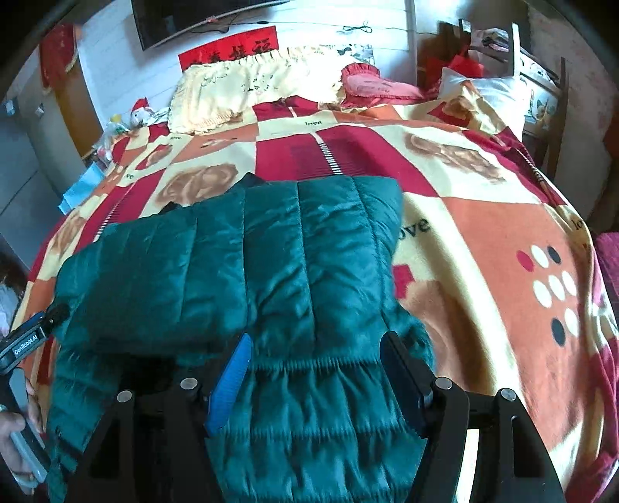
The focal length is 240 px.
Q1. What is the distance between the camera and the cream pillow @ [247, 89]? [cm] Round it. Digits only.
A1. 74

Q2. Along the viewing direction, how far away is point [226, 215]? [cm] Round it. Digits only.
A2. 20

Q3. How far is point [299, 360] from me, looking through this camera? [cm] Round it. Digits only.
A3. 16

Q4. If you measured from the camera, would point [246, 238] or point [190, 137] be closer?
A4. point [246, 238]

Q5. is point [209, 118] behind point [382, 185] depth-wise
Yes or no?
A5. yes

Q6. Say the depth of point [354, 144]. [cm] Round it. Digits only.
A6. 40

